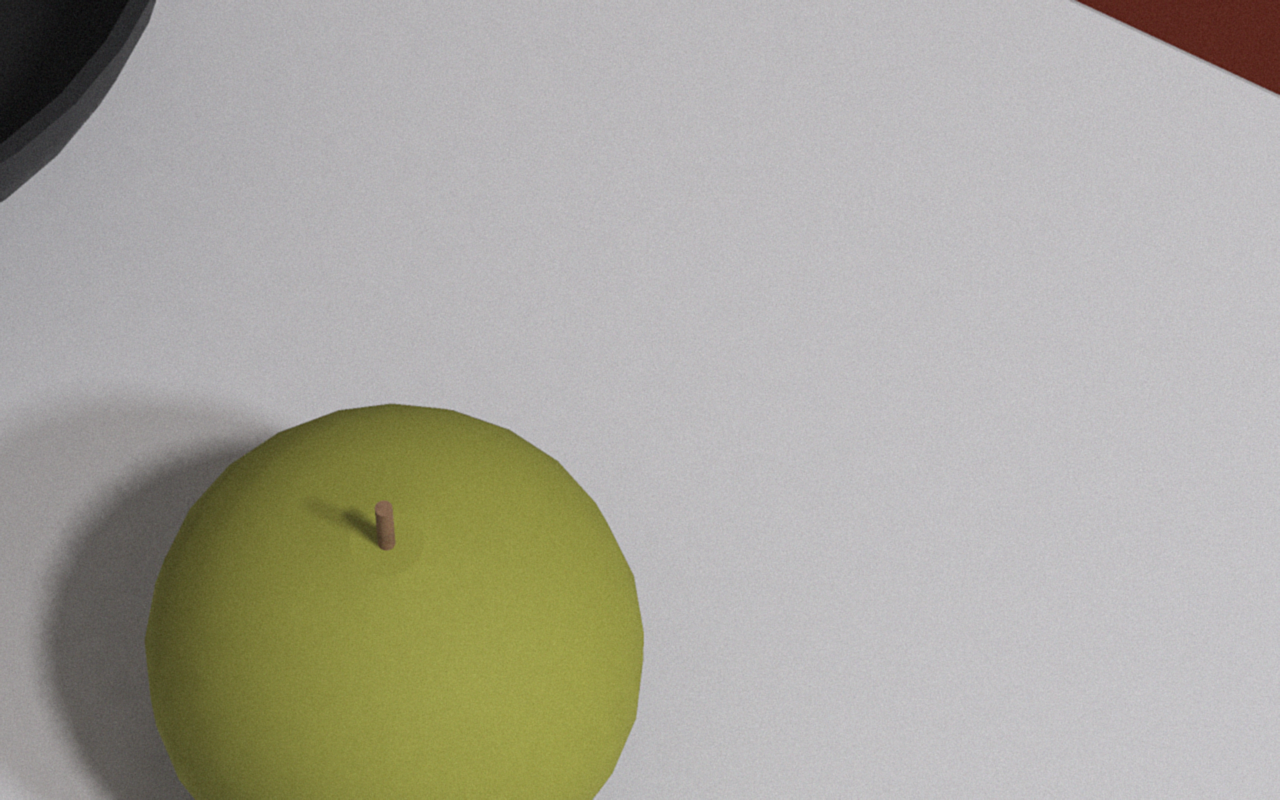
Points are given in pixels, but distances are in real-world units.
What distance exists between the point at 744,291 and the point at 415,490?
112mm

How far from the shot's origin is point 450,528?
0.587m

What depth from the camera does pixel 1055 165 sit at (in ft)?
2.295

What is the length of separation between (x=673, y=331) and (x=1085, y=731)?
9.7 centimetres

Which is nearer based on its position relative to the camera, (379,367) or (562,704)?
(562,704)

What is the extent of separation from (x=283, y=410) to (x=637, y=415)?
0.189 feet

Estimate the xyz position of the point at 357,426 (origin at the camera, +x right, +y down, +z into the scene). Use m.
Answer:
(-0.041, 0.004, 0.601)

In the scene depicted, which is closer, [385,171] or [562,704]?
[562,704]

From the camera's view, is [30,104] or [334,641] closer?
[334,641]

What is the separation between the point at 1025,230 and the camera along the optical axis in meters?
0.693

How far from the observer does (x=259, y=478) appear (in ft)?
1.959

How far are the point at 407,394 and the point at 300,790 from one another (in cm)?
10.7

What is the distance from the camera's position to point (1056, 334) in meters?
0.683

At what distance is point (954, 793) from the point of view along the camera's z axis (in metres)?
0.641

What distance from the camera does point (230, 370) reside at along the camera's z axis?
677 millimetres

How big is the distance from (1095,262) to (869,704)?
91 millimetres

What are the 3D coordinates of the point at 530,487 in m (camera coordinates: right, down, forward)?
(-0.016, 0.013, 0.597)

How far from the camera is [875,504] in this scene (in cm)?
66.6

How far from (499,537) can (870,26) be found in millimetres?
162

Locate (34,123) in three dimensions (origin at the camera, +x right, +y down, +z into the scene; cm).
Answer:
(-9.3, -4.3, 64.0)

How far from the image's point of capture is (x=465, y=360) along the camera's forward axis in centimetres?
67.9
